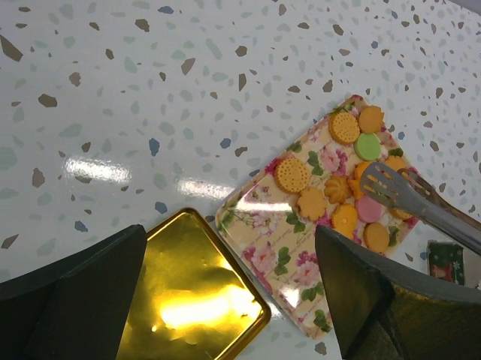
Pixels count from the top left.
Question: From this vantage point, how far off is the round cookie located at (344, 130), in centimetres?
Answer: 41.9 centimetres

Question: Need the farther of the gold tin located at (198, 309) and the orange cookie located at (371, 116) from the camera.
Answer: The orange cookie

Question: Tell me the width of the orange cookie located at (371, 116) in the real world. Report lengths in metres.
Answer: 0.037 metres

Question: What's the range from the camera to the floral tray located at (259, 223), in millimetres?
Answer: 373 millimetres

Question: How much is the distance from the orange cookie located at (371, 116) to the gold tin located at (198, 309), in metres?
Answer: 0.352 metres

